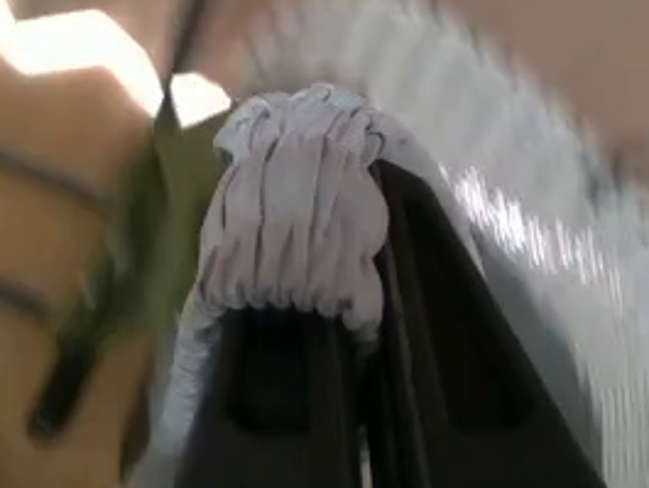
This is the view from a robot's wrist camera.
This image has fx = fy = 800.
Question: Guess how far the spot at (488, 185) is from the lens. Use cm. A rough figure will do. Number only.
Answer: 65

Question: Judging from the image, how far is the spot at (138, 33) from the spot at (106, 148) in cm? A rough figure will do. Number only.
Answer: 18

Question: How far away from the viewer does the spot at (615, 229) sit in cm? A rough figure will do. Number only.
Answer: 60

